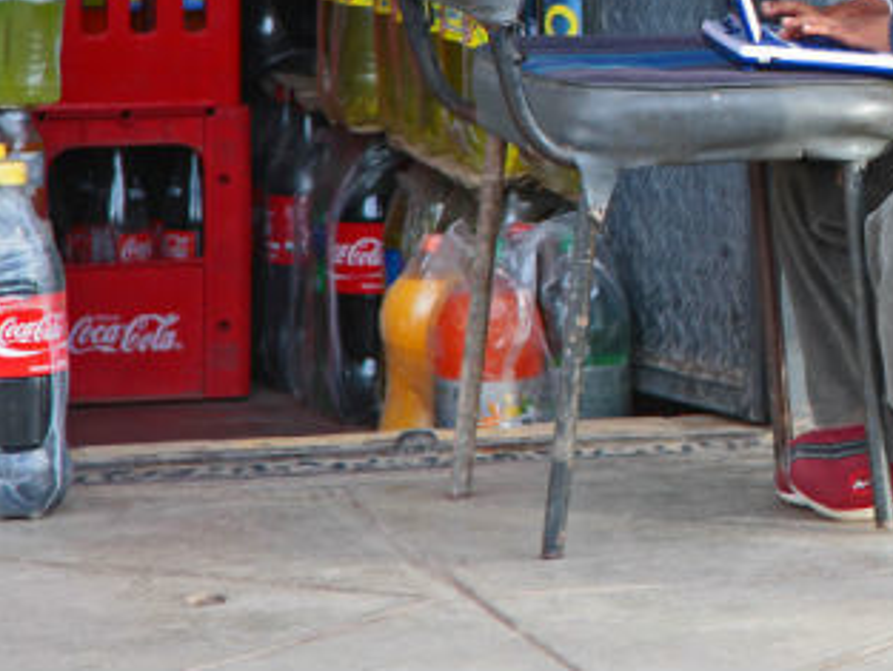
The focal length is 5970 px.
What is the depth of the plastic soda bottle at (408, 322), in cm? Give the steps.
Endpoints: (427, 235), (406, 432)
Real span: about 36.0 cm
Apparent span = sqrt((427 - 406)^2 + (432 - 235)^2) = 198 px
Depth = focal length * real span / apparent span = 5970 * 36.0 / 198 = 1085.5 cm
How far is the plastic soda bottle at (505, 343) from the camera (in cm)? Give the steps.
Endpoints: (510, 233), (509, 428)
Real span: about 34.2 cm
Apparent span = sqrt((510 - 509)^2 + (428 - 233)^2) = 195 px
Depth = focal length * real span / apparent span = 5970 * 34.2 / 195 = 1047.0 cm
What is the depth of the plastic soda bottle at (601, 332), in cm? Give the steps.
Endpoints: (571, 211), (584, 417)
Real span: about 36.1 cm
Apparent span = sqrt((584 - 571)^2 + (417 - 211)^2) = 206 px
Depth = focal length * real span / apparent span = 5970 * 36.1 / 206 = 1046.2 cm
